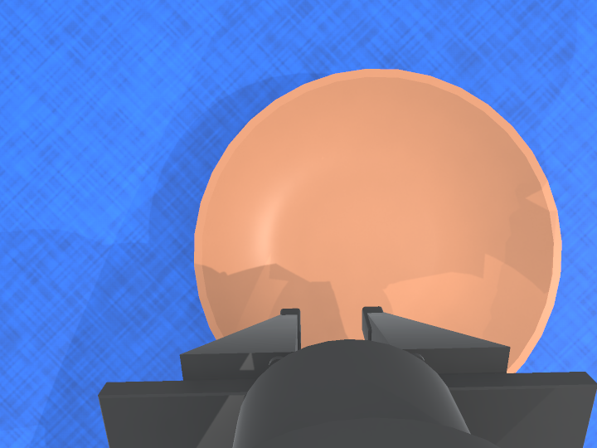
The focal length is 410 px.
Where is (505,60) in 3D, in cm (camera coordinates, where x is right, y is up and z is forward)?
(8.9, 7.1, 17.8)

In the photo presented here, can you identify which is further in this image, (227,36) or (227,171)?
(227,36)

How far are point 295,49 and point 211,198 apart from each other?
77 millimetres

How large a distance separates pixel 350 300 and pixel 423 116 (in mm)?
81

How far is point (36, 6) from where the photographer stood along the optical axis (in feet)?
0.586

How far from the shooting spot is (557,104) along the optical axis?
179 mm

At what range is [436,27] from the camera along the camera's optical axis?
0.585 ft

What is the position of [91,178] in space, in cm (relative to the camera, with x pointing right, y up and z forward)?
(-9.0, 2.0, 18.0)

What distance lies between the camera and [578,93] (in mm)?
179

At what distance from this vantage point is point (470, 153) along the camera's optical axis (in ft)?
0.542

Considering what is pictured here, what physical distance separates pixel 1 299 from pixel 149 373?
7.3cm

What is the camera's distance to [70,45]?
0.179 m

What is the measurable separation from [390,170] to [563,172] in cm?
7.6

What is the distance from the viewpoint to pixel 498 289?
168 mm

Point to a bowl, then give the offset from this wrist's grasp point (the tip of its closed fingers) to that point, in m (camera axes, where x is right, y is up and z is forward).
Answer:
(380,215), offset (0.022, 0.041, 0.015)

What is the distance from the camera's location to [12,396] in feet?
0.599
